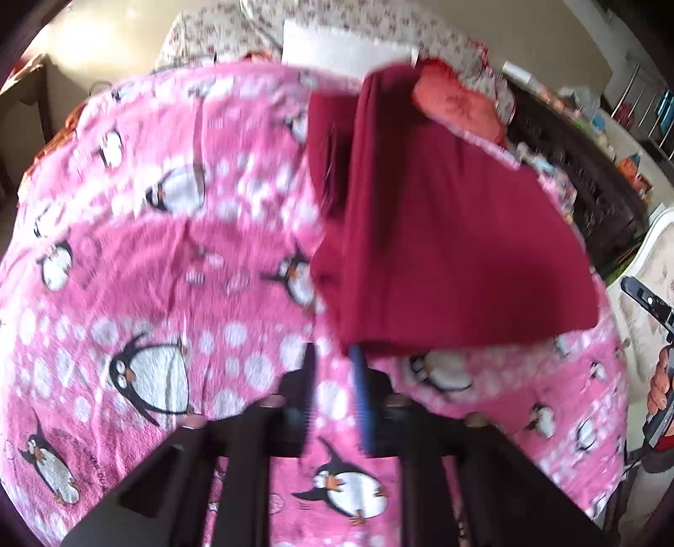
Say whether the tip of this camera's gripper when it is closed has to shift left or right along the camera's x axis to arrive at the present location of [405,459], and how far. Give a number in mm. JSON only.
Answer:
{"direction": "right", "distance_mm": 18}

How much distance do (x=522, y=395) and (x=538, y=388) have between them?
0.028 m

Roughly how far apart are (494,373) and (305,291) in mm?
165

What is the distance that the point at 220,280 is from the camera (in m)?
0.151

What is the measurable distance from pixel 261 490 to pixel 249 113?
23.3 centimetres

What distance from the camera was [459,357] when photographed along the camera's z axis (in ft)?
0.577

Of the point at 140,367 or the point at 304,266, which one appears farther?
the point at 304,266

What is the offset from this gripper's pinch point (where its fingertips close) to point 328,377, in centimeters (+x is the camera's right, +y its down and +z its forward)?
(-0.4, 2.2, 1.9)

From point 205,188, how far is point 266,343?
0.406 ft

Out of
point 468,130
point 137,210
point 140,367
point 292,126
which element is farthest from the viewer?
point 468,130

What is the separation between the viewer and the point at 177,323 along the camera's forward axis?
129 mm

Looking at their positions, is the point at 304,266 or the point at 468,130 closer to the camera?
the point at 304,266

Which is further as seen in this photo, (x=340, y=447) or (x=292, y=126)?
(x=292, y=126)

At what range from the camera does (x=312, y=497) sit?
10.8 centimetres

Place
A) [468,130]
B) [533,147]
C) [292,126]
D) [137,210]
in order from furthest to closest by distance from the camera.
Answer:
[533,147] > [468,130] > [292,126] > [137,210]

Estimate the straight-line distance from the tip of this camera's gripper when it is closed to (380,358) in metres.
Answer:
0.041

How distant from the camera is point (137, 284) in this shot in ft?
0.407

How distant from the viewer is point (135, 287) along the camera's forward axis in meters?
0.123

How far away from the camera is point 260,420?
6.8cm

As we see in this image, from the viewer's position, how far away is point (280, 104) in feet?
0.628

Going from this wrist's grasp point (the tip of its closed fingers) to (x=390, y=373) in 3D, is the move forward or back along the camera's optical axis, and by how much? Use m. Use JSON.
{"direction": "forward", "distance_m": 0.028}

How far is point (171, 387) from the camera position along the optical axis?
4.44 inches

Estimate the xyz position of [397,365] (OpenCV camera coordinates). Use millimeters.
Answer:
(41, 55, 163)

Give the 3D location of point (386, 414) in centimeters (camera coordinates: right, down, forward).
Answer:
(1.7, 4.3, 7.6)

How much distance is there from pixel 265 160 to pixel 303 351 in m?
0.141

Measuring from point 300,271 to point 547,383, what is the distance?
0.258 m

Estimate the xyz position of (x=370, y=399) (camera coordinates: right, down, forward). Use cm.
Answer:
(1.2, 4.0, 8.3)
